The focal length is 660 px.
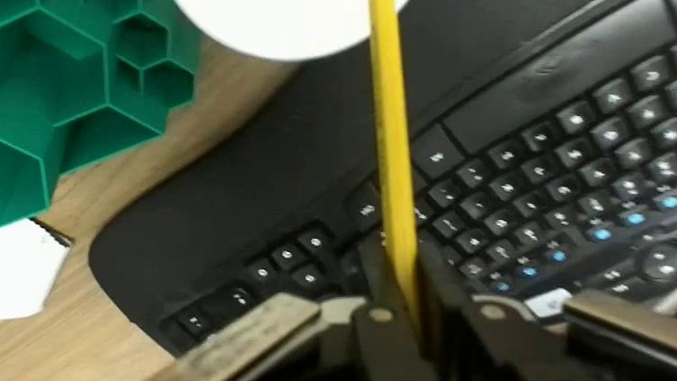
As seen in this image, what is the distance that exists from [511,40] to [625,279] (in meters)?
0.17

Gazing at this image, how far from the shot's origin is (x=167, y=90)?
1.039 feet

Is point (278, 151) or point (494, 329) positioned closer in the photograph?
point (494, 329)

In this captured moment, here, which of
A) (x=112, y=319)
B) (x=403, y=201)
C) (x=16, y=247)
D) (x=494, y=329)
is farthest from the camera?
(x=112, y=319)

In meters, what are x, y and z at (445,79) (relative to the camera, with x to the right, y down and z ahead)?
(0.053, -0.055, 0.336)

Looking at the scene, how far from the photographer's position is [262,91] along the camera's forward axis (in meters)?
0.36

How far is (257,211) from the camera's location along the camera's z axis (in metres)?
0.38

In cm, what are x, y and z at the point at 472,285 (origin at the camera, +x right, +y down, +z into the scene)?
(8.2, 5.8, 41.0)

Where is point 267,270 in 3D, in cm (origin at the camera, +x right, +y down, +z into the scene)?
(-4.4, 4.9, 40.2)

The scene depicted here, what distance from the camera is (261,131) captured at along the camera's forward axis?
36.0cm

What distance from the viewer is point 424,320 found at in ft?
0.48

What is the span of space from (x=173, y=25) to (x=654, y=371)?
25.2cm

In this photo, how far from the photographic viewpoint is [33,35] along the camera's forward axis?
0.32 metres

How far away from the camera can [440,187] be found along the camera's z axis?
1.197 feet

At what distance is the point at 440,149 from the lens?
35.3 cm

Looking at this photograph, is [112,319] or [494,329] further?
[112,319]

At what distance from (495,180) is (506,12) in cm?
9.0

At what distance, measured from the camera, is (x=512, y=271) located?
40.2 centimetres

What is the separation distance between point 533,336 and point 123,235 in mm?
327

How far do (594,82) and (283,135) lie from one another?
157 mm

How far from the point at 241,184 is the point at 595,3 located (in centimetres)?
20.0

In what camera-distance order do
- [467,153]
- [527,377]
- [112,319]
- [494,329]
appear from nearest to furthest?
1. [527,377]
2. [494,329]
3. [467,153]
4. [112,319]

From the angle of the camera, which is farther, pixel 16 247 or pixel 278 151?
pixel 16 247
